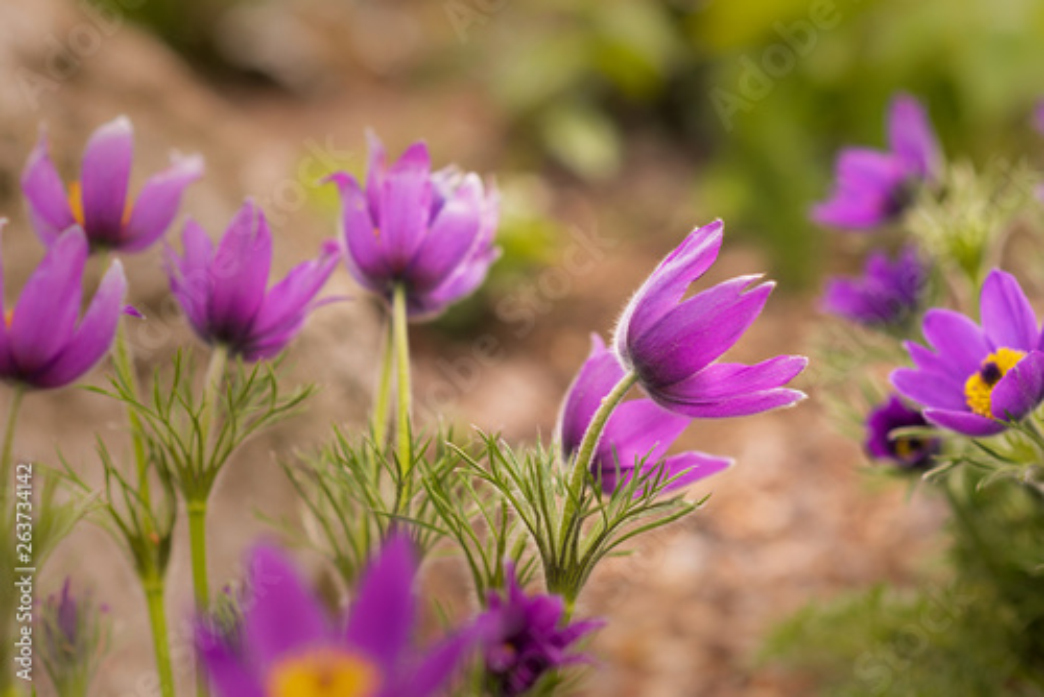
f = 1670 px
[request] How far does the flower center at (988, 380) extend at its longest? Answer in centimetres. Roughly is fine. Return JSON.
[reply] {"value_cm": 2}
[request] nearer the camera? the fuzzy stem at (385, 391) or the flower bell shape at (700, 339)
Return JSON.
[reply] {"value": "flower bell shape"}
[request] How long would the flower petal at (107, 180) be if I held it up to a ruler? Answer in centimetres. Roughly is fine. Return JSON.
[reply] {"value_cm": 3}
[request] what depth is the green stem at (401, 376) at
Answer in centimetres. Roughly is fine. Return JSON.
[reply] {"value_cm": 44}
[request] What gripper opening do I need for the flower bell shape at (700, 339)? Answer in centimetres. Roughly is fine. Return JSON.
[reply] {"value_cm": 4}
[request] Measure longest side of the purple petal at (49, 303). Answer in centimetres. Roughly is fine. Return JSON.
[reply] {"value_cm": 4}
